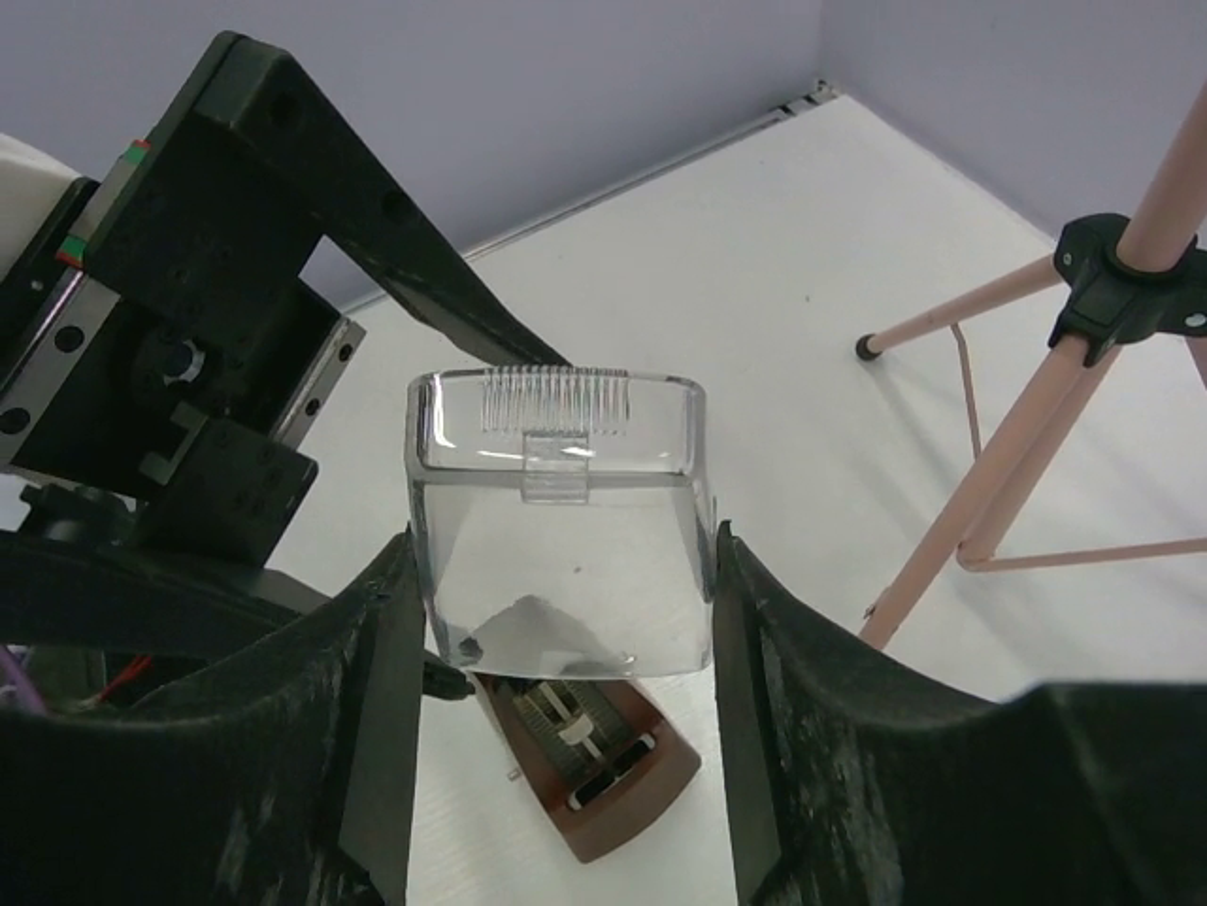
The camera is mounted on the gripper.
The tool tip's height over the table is 34.8 cm.
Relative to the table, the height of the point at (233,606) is 33.2 cm.
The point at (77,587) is 35.8 cm above the table.
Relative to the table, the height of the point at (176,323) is 37.4 cm.
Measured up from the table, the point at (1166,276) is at 27.6 cm.
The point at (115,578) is 35.4 cm above the table.
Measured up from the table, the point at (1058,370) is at 24.6 cm.
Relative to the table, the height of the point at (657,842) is 0.0 cm.
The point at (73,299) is 38.9 cm above the table.
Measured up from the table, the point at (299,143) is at 39.5 cm.
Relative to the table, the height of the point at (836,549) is 0.0 cm.
